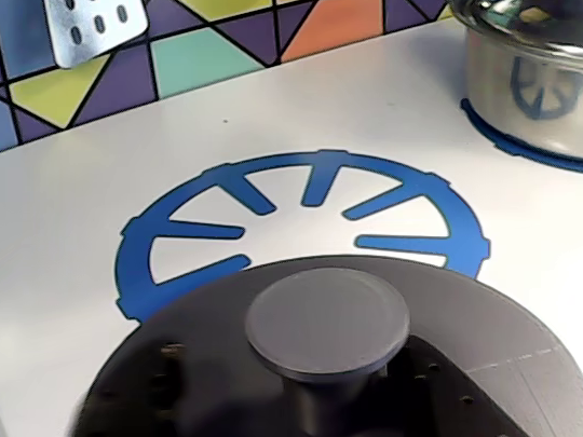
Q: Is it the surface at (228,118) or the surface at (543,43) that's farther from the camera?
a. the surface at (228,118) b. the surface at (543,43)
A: a.
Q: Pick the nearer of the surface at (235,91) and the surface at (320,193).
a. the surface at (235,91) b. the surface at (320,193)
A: b.
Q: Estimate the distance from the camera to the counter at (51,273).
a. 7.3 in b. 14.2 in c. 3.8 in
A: a.
